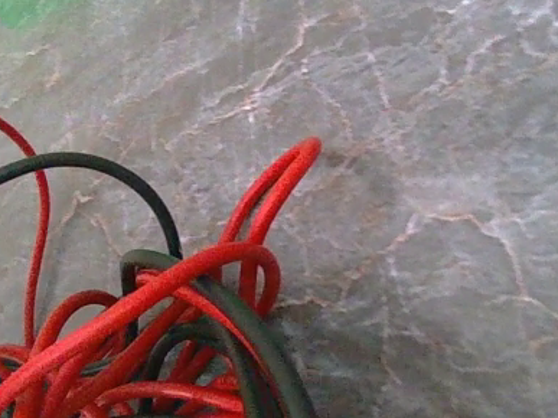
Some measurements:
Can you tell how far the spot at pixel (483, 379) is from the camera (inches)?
3.3 in.
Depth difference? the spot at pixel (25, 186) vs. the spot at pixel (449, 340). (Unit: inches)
5.6 in.
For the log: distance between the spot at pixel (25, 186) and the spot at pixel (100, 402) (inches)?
5.9 in.
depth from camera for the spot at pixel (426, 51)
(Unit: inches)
4.3 in.
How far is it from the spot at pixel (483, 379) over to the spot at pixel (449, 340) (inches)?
0.3 in.
